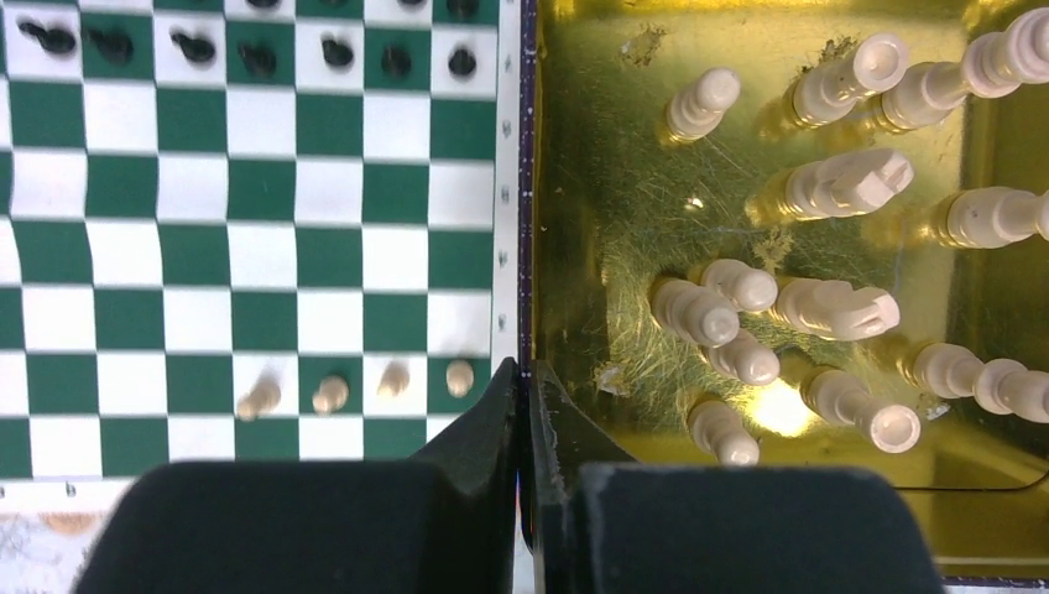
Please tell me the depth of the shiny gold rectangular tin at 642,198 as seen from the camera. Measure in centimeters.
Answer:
approximately 17.9cm
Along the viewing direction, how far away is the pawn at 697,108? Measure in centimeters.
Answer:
approximately 16.4cm
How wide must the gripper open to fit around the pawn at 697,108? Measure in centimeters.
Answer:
approximately 1.4cm
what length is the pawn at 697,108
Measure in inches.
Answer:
approximately 1.0in
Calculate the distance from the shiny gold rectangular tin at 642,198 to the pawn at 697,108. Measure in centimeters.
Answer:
approximately 3.2cm
